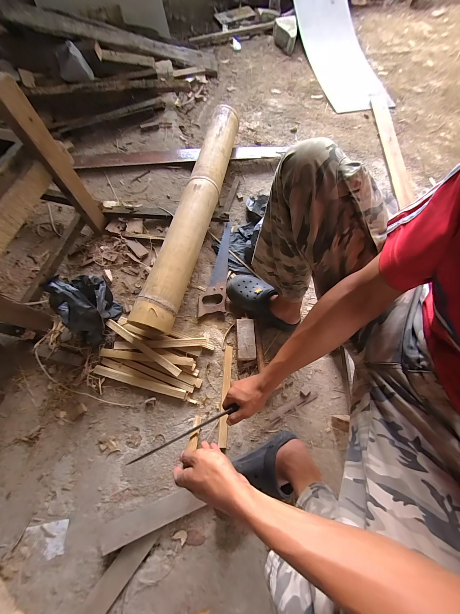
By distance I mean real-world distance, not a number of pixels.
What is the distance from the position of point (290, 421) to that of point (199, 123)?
4.416 ft

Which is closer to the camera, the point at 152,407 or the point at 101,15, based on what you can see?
the point at 152,407

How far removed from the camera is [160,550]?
52.1cm

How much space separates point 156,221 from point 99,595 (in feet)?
3.405

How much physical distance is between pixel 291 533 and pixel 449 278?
32.0 cm

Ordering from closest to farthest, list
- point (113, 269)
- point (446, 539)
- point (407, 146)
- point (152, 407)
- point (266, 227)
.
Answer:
1. point (446, 539)
2. point (266, 227)
3. point (152, 407)
4. point (113, 269)
5. point (407, 146)

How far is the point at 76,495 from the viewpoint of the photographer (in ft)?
1.794

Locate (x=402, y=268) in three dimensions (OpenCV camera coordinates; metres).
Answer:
(0.206, -0.046, 0.259)

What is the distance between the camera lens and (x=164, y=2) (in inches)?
43.95

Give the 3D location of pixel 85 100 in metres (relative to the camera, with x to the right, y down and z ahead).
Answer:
(-0.629, -0.902, 0.934)

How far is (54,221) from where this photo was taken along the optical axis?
2.659ft

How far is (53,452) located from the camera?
22.76 inches

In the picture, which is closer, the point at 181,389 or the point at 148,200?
the point at 181,389

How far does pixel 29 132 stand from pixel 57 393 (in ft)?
2.157

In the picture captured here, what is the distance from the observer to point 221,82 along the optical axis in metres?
1.156

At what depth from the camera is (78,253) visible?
75.2 cm

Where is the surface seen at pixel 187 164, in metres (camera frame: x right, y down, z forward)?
(-0.181, -0.606, 0.912)

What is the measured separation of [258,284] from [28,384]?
29.77 inches

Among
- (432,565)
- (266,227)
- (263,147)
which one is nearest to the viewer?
(432,565)

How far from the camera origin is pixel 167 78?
1026 mm

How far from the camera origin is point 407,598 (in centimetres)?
18.6

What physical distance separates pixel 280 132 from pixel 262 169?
1.067 ft

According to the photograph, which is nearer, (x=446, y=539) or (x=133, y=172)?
(x=446, y=539)
